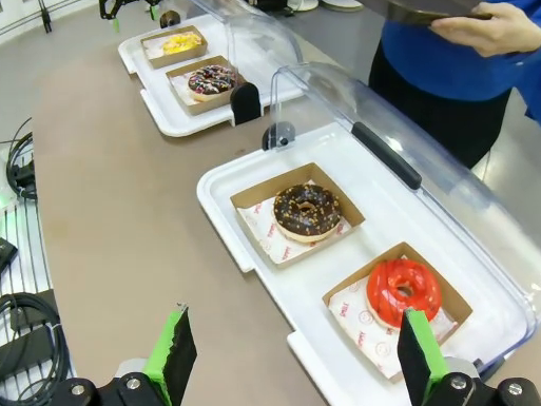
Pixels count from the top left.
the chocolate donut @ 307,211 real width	0.09m
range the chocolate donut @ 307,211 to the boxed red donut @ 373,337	0.19m
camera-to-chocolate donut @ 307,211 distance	0.51m
